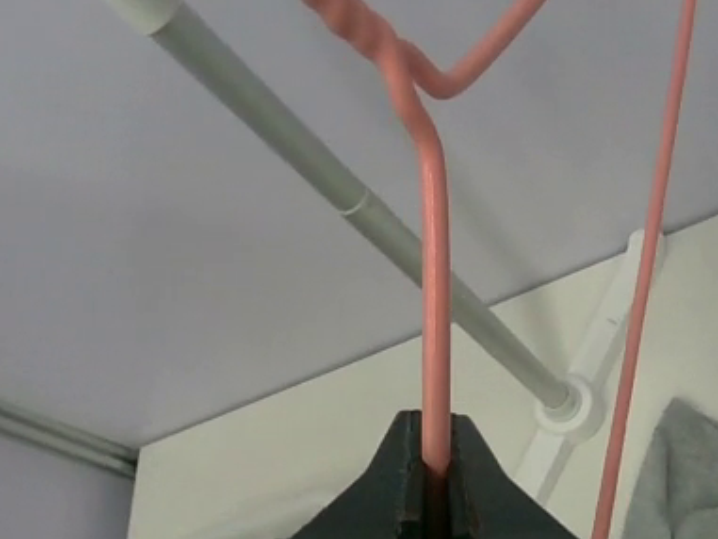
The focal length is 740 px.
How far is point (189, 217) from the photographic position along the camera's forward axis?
2.168 ft

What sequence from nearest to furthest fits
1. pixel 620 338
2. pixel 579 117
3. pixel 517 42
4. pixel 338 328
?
pixel 517 42 → pixel 579 117 → pixel 620 338 → pixel 338 328

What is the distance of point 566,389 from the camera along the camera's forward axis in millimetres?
623

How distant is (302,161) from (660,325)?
0.415m

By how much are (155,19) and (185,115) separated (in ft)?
0.859

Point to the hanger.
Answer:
(434, 253)

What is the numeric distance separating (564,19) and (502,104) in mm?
80

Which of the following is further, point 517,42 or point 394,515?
point 517,42

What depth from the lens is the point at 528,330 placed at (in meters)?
0.733

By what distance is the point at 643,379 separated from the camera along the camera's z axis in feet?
2.062

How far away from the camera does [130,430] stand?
0.980m

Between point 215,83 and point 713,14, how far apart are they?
1.189 ft

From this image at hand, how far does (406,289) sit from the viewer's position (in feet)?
2.458

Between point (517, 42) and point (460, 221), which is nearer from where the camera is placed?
point (517, 42)

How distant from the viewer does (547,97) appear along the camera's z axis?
562 mm

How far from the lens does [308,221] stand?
66.8cm

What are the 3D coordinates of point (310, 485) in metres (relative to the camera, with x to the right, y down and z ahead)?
(-0.054, 0.237, 0.803)

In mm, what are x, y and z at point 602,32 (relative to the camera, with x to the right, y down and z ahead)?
(171, -166, 518)
